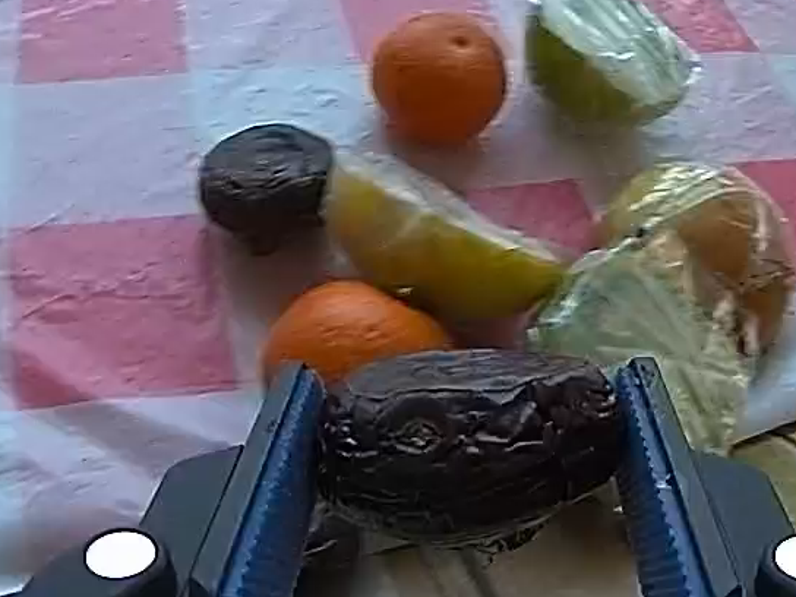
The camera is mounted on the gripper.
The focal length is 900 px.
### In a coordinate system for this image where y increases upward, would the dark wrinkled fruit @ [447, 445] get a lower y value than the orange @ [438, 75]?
yes

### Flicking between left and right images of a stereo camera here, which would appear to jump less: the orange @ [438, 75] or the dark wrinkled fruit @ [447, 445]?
the orange

